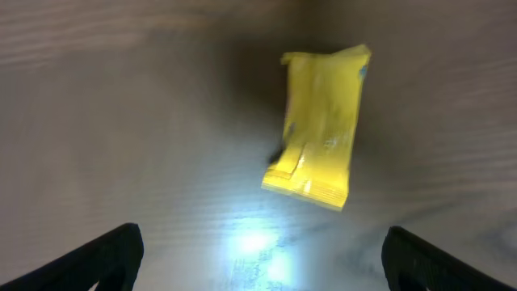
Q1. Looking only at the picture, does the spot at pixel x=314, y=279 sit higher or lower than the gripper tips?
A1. lower

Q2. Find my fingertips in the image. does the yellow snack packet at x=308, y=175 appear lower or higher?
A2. higher

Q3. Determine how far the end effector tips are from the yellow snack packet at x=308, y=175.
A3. 10.0 centimeters

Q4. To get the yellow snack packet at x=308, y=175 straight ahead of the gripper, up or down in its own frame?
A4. down

